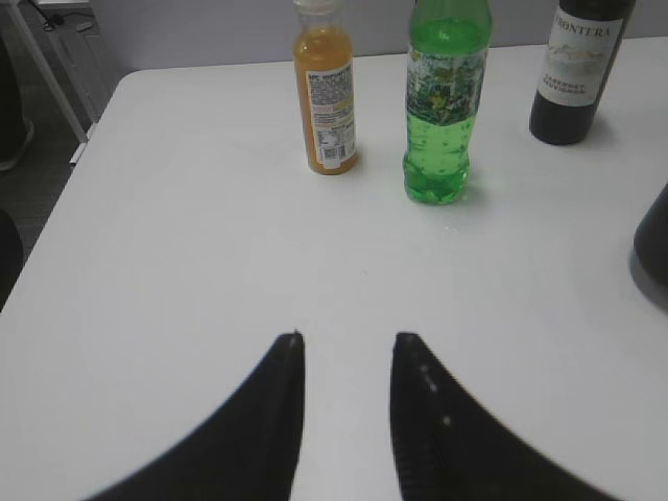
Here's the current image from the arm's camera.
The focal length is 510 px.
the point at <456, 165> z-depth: 44.0cm
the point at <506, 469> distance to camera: 6.8cm
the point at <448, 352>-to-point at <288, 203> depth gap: 12.1cm
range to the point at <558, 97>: 47.9cm
